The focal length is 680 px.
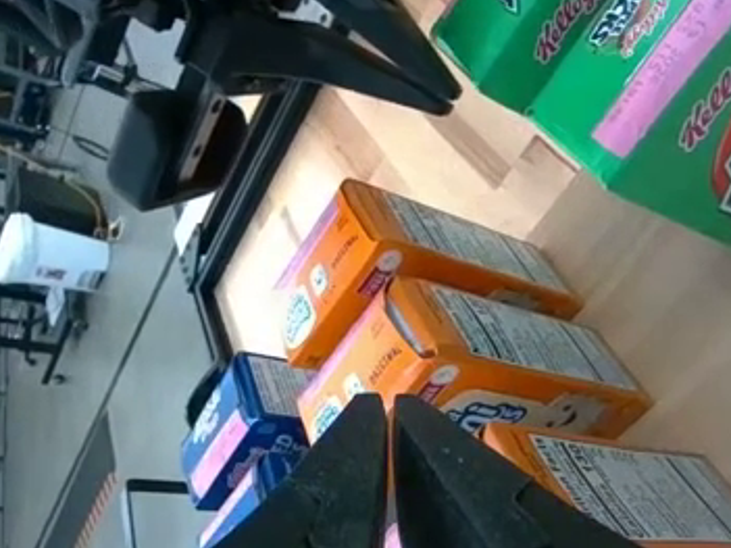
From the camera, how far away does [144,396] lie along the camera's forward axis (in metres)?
3.288

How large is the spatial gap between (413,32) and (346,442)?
175mm

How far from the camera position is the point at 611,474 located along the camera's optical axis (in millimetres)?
206

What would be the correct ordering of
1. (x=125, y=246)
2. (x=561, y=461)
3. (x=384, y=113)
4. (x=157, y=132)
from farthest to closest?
(x=125, y=246)
(x=384, y=113)
(x=157, y=132)
(x=561, y=461)

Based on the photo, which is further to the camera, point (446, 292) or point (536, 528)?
point (446, 292)

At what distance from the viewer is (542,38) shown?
0.730 feet

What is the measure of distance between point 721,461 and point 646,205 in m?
0.124

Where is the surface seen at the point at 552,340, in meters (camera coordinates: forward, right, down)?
(0.268, 0.073, 0.026)

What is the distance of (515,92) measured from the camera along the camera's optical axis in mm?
231

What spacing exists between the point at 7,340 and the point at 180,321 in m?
1.890

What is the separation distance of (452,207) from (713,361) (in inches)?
9.32

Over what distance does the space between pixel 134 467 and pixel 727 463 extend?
332.5 cm

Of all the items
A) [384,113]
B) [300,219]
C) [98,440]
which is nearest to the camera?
[384,113]

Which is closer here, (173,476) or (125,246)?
(173,476)

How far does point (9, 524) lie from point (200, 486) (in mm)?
5635

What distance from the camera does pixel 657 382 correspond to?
0.919 feet

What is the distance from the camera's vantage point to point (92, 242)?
412.1cm

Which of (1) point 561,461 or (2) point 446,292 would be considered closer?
(1) point 561,461

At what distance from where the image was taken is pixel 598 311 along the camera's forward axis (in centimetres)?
30.9

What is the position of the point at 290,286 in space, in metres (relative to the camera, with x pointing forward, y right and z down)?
(0.289, -0.033, 0.006)

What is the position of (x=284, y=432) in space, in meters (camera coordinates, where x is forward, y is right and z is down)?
(0.305, -0.038, 0.073)

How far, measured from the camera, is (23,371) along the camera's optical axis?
209.86 inches

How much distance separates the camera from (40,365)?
16.019ft
